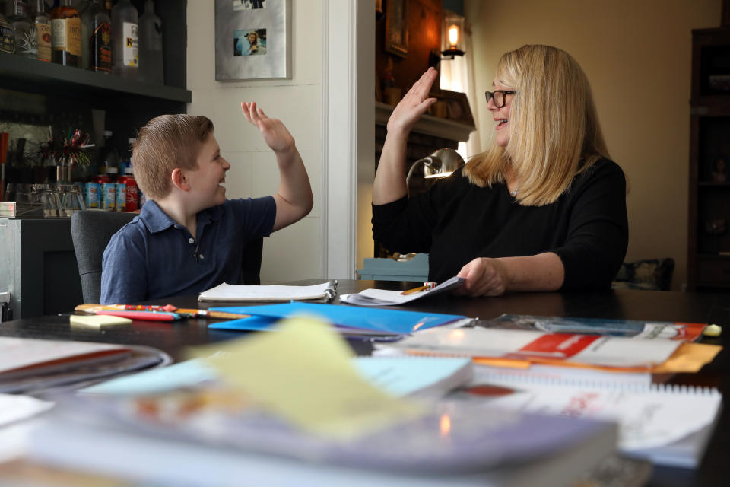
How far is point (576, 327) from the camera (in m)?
0.857
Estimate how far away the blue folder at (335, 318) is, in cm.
90.7
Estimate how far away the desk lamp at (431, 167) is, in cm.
267.2
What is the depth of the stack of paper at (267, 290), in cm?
126.1
